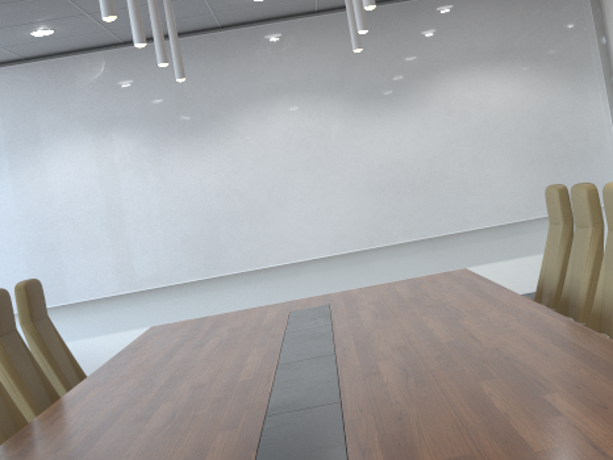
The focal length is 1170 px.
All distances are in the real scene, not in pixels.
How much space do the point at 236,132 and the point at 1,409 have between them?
6219 millimetres

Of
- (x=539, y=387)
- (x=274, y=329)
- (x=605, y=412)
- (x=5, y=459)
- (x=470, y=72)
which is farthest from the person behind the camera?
(x=470, y=72)

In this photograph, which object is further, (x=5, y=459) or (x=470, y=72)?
(x=470, y=72)

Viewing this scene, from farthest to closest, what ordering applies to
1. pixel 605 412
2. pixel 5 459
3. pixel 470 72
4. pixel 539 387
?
1. pixel 470 72
2. pixel 5 459
3. pixel 539 387
4. pixel 605 412

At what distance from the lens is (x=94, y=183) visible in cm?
1206

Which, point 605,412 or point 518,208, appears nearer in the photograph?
point 605,412

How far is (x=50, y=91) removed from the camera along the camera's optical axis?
1204 cm

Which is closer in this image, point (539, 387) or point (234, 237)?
point (539, 387)

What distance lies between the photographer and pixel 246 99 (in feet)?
39.4

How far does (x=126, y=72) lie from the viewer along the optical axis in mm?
12024

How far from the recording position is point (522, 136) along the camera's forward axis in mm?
12009

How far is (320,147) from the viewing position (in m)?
12.0

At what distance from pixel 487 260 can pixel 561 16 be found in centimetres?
269

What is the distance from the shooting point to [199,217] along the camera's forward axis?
12060 millimetres

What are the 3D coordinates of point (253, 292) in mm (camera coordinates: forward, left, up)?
(12283, 543, -643)

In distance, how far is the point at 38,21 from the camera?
402 inches

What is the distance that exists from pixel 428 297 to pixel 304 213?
520cm

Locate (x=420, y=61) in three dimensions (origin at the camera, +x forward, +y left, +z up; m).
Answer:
(12.00, -1.18, 1.75)

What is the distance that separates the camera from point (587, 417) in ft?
10.2

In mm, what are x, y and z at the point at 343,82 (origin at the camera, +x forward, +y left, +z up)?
(12006, -387, 1528)

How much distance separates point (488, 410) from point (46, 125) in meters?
9.31

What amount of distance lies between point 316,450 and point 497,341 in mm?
1566

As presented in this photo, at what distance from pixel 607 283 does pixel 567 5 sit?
21.3 ft
